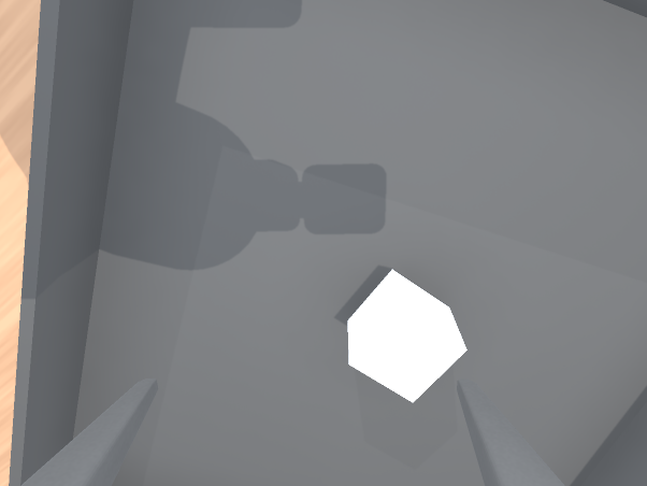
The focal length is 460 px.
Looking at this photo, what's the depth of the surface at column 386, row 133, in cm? 17.2
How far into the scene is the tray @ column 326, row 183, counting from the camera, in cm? 18.1
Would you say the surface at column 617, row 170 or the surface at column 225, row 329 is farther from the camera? surface at column 225, row 329
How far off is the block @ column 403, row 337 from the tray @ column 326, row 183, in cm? 6.5
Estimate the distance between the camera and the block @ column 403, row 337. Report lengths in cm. 17.1
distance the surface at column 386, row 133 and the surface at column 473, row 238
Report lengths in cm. 5.6
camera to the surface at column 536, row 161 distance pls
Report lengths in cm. 17.5
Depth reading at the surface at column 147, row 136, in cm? 17.6
